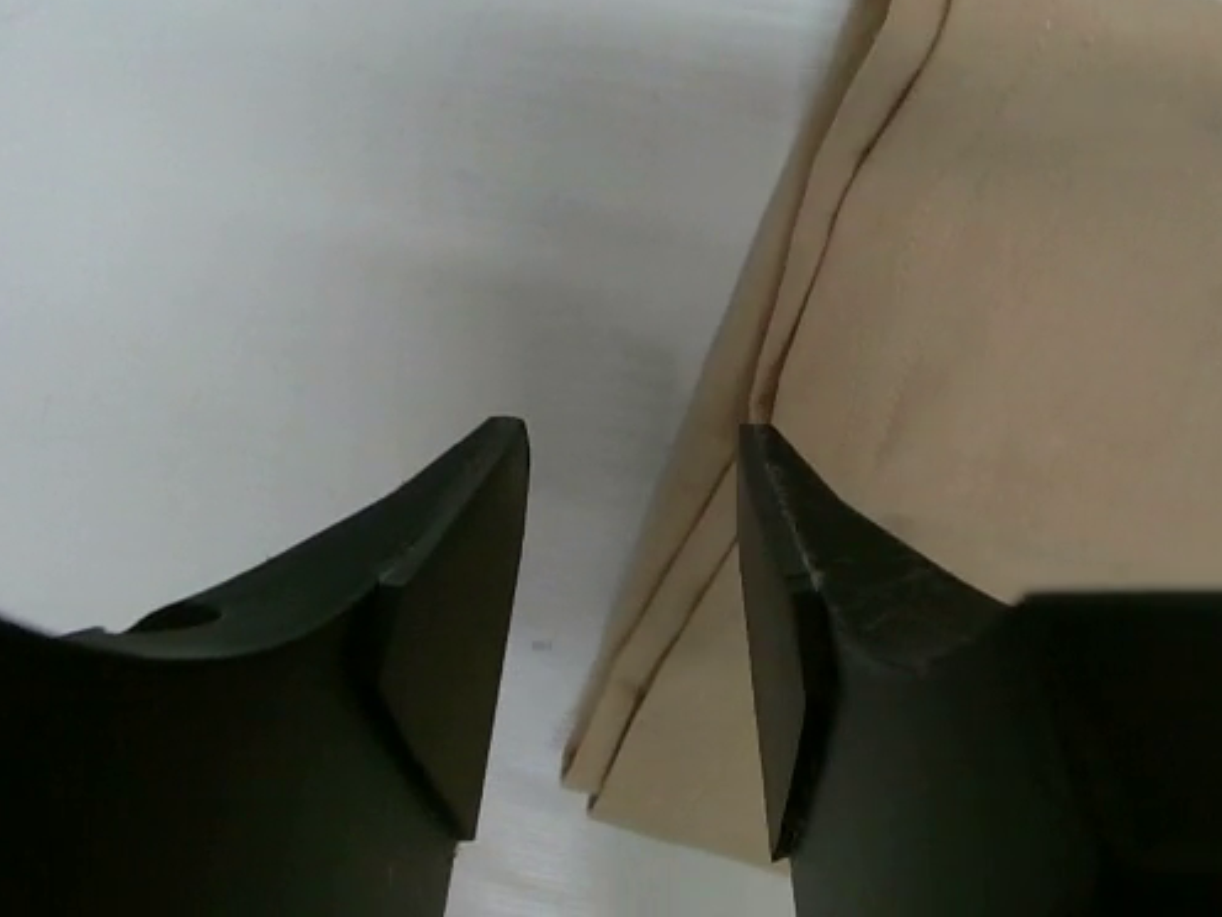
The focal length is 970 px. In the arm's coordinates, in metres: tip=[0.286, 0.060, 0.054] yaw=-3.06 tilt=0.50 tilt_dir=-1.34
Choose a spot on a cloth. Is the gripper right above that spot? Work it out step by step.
Cloth: at (1100, 301)
Going straight down, the gripper lands at: (653, 334)
Offset right in the image ≈ 0.082 m
Offset up in the image ≈ 0.010 m
Image right, in the arm's axes = (cos(yaw), sin(yaw)) = (cos(-3.06), sin(-3.06)) = (-0.997, -0.082)
Image up, in the arm's axes = (-sin(yaw), cos(yaw)) = (0.082, -0.997)
Move = offset right * image right + offset up * image up = 0.082 * (-0.997, -0.082) + 0.010 * (0.082, -0.997) = (-0.081, -0.017) m
Target = tip + move = (0.286, 0.060) + (-0.081, -0.017) = (0.205, 0.043) m
Length of the move = sqrt((-0.081)^2 + (-0.017)^2) = 0.083 m
Lined up (within 0.02 m)? 0.083 >= 0.02, so no
